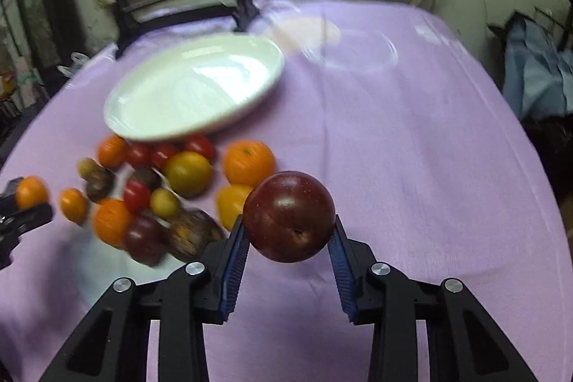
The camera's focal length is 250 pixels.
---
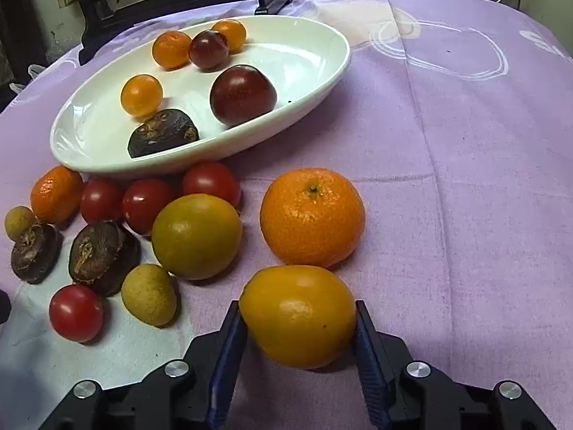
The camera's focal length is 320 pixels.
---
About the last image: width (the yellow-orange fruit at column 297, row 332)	0.038 m
